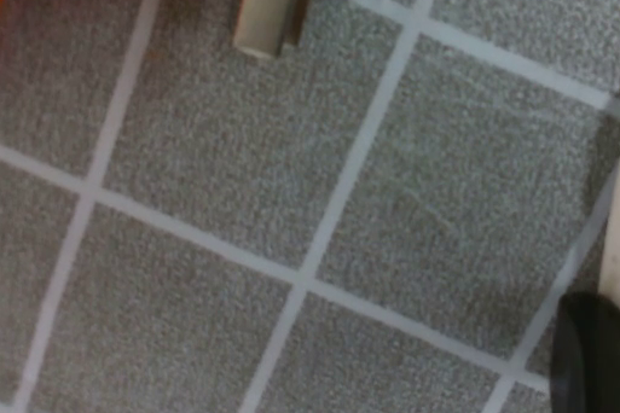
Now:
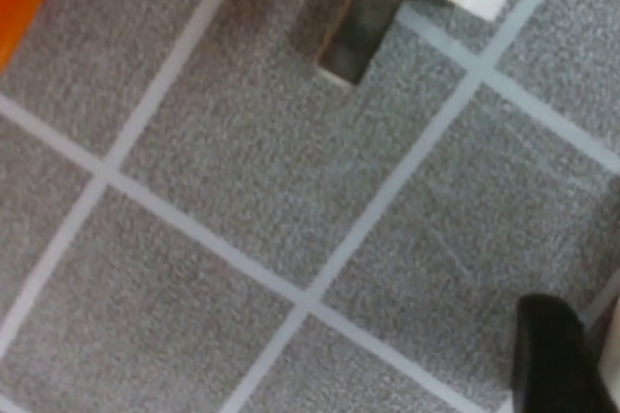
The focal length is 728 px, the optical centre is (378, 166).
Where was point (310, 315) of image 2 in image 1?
[309, 293]
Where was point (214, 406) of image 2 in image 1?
[238, 396]
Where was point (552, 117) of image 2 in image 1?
[498, 54]
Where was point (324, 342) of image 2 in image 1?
[328, 317]
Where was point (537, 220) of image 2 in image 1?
[506, 159]
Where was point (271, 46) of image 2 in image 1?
[213, 40]
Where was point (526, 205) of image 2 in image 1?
[492, 147]
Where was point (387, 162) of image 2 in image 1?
[347, 130]
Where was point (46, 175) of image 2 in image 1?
[38, 204]
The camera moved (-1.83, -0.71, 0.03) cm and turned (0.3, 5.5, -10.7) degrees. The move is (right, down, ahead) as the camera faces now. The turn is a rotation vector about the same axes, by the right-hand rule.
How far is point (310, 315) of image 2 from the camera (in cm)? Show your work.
Match in image 1: (309, 293)
Lens distortion: small
Without the rotation = (309, 293) rotated by (-0.3, -5.5, 10.7) degrees = (215, 277)
Parallax in x = 215 - 310 = -95 px
Pixels from centre = 215 - 378 = -163 px
Depth = (focal length · move right - pixels from centre · move ahead) / parallax = (728 · (-1.83) - (-163) · 0.03) / (-95) = (-1332.24 - (-4.89)) / (-95) = -1327.35 / (-95) = 14.0 cm
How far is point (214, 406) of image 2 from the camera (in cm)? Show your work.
Match in image 1: (238, 396)
Lens distortion: small
Without the rotation = (238, 396) rotated by (-0.3, -5.5, 10.7) degrees = (122, 369)
Parallax in x = 122 - 214 = -92 px
Pixels from centre = 122 - 378 = -256 px
Depth = (focal length · move right - pixels from centre · move ahead) / parallax = (728 · (-1.83) - (-256) · 0.03) / (-92) = (-1332.24 - (-7.68)) / (-92) = -1324.56 / (-92) = 14.4 cm
